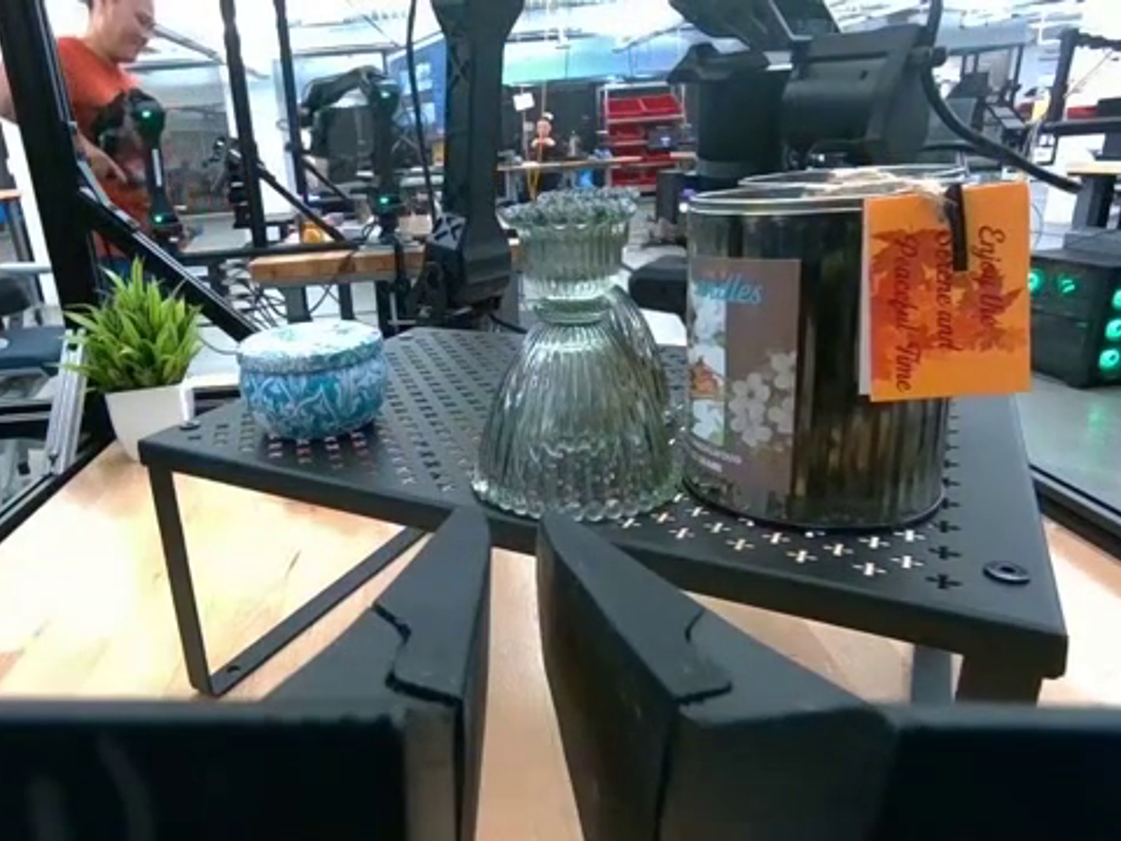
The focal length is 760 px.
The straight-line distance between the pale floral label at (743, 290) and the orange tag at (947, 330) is 4.8 centimetres.
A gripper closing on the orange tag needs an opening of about 3.7 centimetres.
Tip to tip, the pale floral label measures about 6.4 centimetres.
